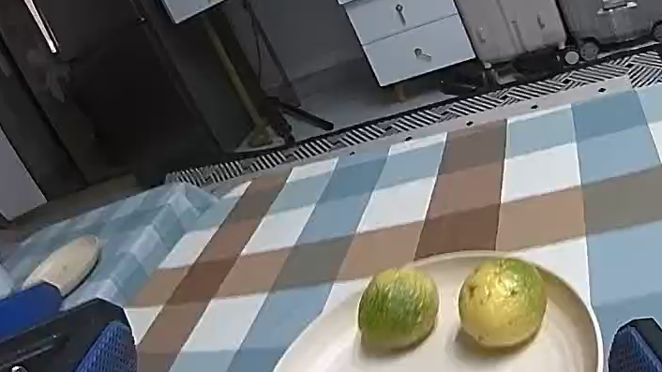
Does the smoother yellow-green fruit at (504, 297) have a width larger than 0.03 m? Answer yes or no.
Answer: Yes
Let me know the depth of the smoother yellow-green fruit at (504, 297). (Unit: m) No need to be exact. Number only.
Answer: 0.29
